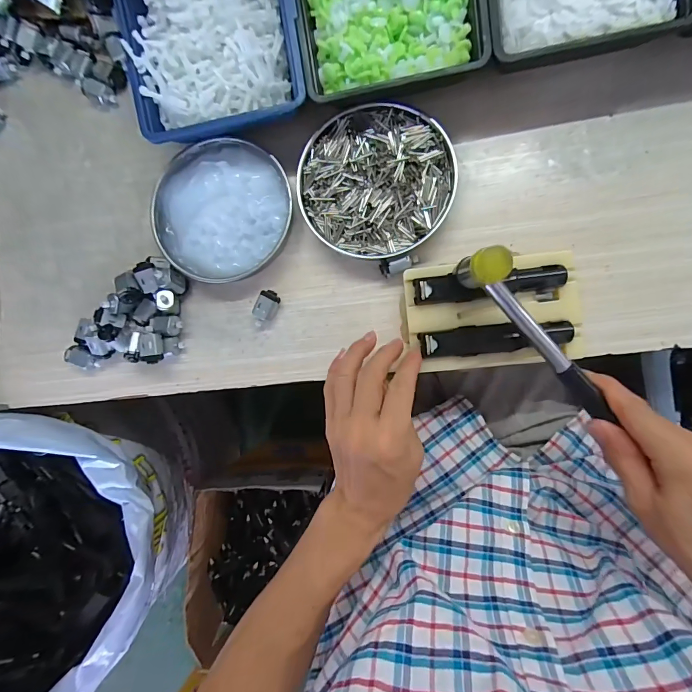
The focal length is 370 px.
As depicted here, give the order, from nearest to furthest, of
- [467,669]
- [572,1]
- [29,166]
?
1. [467,669]
2. [572,1]
3. [29,166]

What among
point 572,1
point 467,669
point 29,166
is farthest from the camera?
point 29,166

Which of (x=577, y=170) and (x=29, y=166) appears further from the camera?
(x=29, y=166)

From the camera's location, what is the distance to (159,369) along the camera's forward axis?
369 millimetres

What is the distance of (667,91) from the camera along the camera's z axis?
331mm

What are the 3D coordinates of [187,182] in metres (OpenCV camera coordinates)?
(-0.147, -0.152, 0.348)

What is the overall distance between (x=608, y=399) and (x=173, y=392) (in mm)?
372

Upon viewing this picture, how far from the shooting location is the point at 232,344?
0.36 meters

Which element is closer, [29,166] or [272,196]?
[272,196]

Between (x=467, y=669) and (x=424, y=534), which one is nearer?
(x=467, y=669)

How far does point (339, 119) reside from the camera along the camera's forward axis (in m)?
0.33

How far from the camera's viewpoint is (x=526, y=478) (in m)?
0.33

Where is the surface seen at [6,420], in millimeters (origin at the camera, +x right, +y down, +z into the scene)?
(-356, 78, 392)

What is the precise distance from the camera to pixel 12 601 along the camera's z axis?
0.39 m

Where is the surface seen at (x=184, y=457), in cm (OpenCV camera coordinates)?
(-26.6, 18.3, 61.7)

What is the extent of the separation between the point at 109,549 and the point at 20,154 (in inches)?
16.99

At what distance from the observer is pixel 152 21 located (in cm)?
31.7

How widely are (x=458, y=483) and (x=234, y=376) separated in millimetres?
242

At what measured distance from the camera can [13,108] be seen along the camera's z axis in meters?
0.40

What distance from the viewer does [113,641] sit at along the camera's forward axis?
0.36m

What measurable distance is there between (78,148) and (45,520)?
40.4 centimetres

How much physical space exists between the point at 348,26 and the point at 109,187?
279 mm

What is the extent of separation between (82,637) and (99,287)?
0.35m
